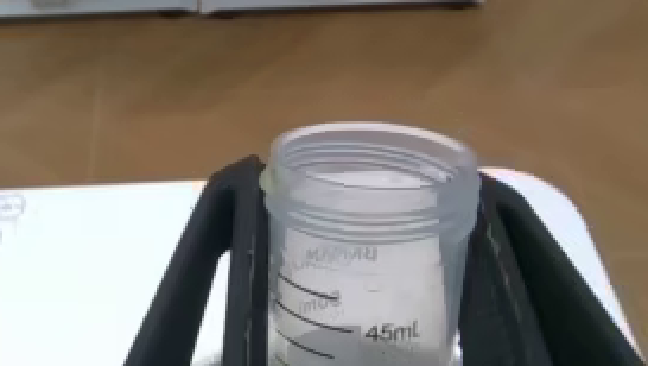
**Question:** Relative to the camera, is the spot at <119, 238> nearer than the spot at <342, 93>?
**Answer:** Yes

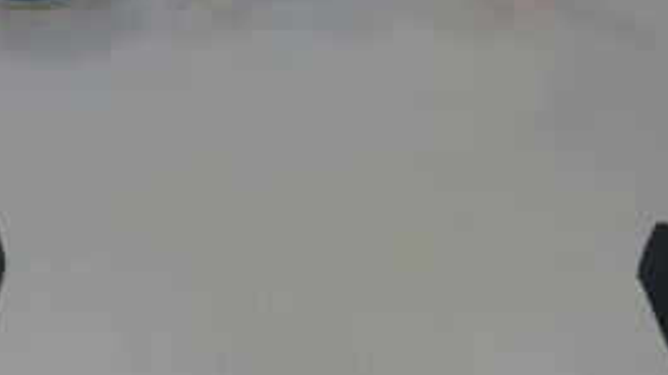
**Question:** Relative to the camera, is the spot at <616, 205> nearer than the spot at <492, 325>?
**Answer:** No

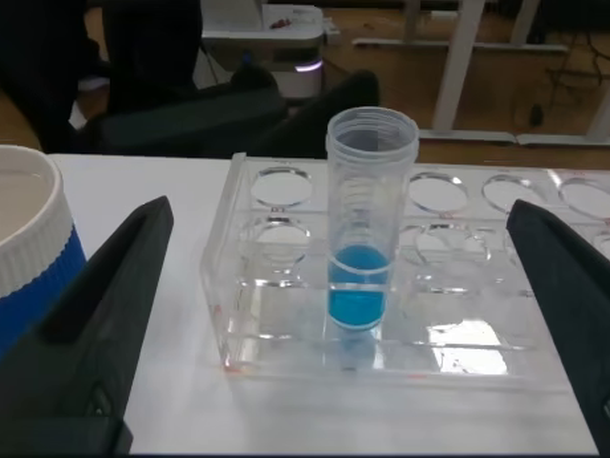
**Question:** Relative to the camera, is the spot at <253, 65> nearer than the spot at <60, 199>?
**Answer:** No

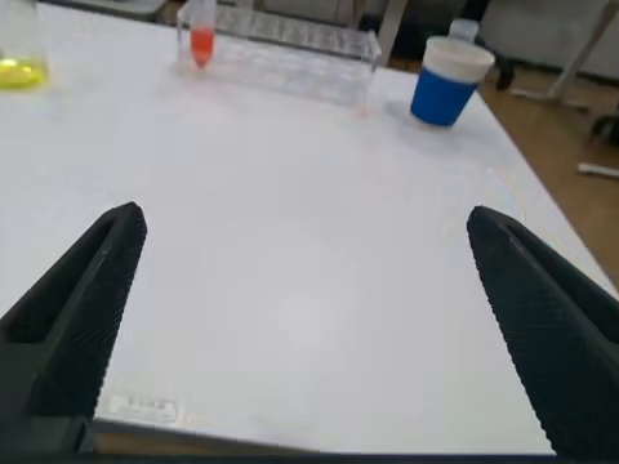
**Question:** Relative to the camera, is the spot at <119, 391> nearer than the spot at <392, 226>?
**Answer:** Yes

